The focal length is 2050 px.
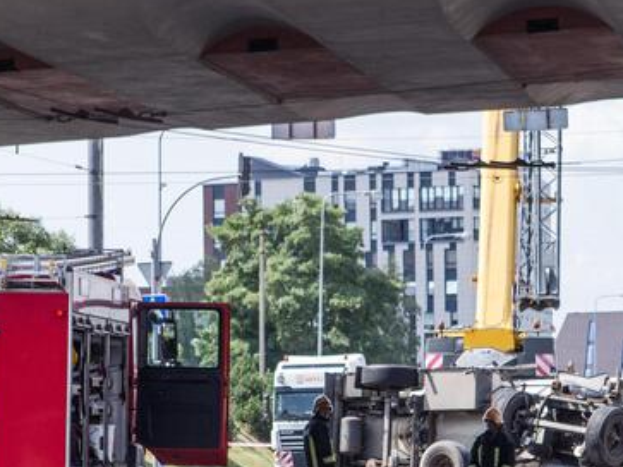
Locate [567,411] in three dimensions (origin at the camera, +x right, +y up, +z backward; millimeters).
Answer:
(4268, -2964, -34064)

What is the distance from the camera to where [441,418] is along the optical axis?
34.7 metres

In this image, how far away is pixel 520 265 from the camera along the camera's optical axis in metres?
41.0

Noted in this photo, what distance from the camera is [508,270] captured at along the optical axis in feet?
133

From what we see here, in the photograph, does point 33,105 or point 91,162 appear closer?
point 33,105

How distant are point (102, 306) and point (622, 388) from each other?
1841 centimetres

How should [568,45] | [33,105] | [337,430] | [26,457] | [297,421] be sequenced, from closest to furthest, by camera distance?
[26,457], [568,45], [33,105], [337,430], [297,421]

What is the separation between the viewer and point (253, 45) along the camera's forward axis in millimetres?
22242

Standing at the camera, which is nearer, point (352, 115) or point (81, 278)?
point (81, 278)

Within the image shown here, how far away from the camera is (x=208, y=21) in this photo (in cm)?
2162

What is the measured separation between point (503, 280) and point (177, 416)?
884 inches

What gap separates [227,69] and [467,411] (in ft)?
42.2

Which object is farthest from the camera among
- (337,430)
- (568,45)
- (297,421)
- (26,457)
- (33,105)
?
(297,421)

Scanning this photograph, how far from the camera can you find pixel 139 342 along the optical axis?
61.5 ft

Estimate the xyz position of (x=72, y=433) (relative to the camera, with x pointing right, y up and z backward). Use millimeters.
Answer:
(-1877, -1575, -16200)

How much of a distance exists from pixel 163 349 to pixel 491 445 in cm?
806

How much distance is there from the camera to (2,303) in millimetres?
15955

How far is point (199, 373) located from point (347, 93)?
6.95 meters

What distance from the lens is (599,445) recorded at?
33.5 metres

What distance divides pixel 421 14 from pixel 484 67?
2680 mm

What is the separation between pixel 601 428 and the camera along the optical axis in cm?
3347

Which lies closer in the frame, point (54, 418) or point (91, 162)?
point (54, 418)

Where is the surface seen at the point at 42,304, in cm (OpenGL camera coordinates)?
(-209, -55, -1597)
